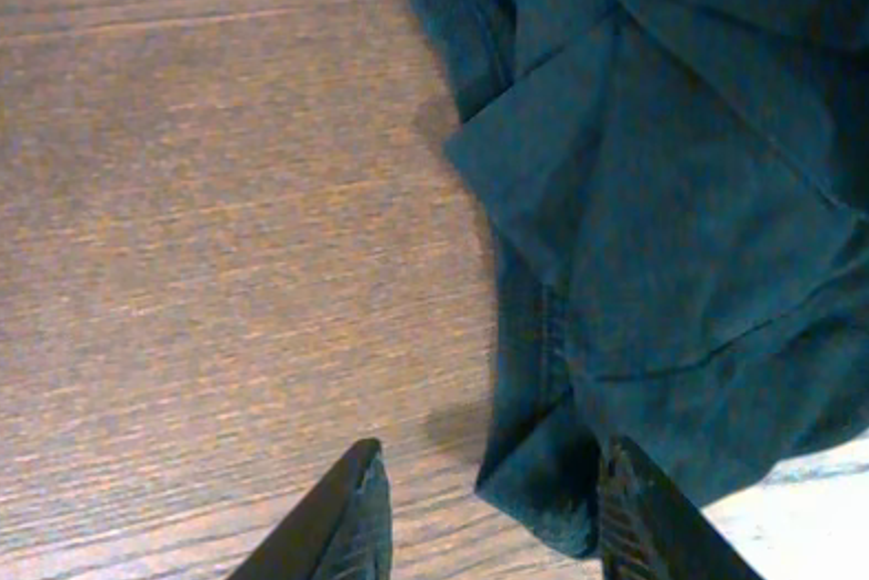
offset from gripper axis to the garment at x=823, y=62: Right: 9.3 centimeters, then up: 2.3 centimeters.
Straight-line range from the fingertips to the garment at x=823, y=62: 16.5 centimeters.
